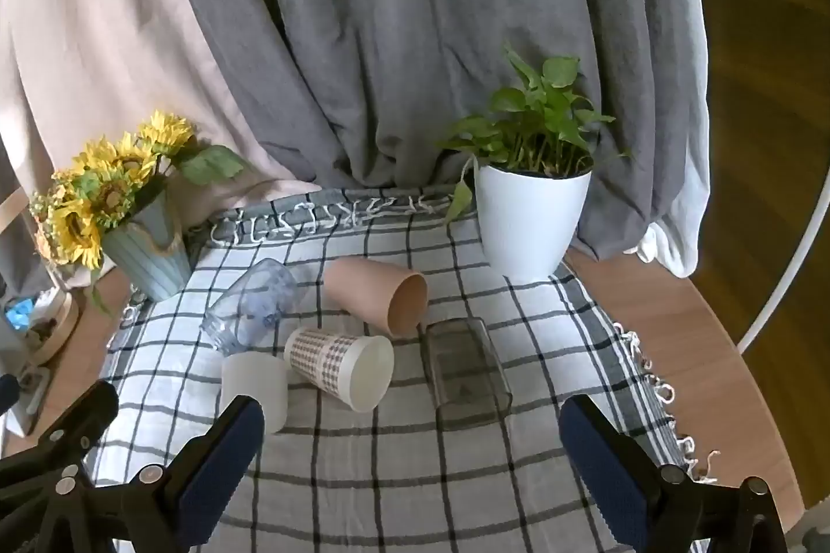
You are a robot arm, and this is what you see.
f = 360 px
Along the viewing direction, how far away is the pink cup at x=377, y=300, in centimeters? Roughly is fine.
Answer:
35 centimeters
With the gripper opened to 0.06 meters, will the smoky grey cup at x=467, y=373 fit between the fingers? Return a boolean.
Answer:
false
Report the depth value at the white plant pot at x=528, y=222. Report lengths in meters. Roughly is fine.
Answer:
0.37 meters
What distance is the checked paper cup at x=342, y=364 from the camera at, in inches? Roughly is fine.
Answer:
12 inches
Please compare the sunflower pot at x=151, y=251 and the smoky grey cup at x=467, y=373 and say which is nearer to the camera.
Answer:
the smoky grey cup
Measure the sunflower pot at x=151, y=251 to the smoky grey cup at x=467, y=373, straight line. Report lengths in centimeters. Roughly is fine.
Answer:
45 centimeters
